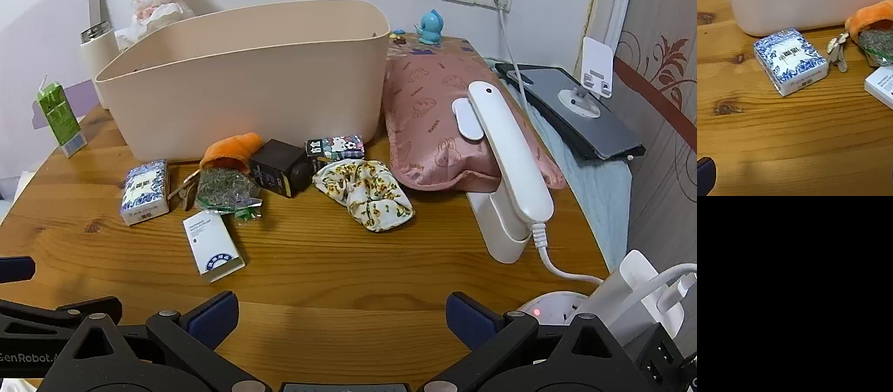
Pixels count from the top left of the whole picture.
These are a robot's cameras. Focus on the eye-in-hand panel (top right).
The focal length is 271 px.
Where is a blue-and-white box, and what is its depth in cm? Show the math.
Pixel: (790, 60)
Endpoints: (765, 71), (814, 47)
Span in the image = √((814 - 765)² + (71 - 47)²) = 55 px
Physical span ≈ 5.0 cm
Distance from the camera = focal length · physical span / span in the image = 271 · 5.0 / 55 = 24.6 cm
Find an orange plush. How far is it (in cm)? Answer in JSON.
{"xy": [874, 17], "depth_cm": 24.0}
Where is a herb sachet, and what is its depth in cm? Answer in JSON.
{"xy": [888, 48], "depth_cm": 23.3}
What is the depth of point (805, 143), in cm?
21.3
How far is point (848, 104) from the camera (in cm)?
23.4
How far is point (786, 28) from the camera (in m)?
0.282
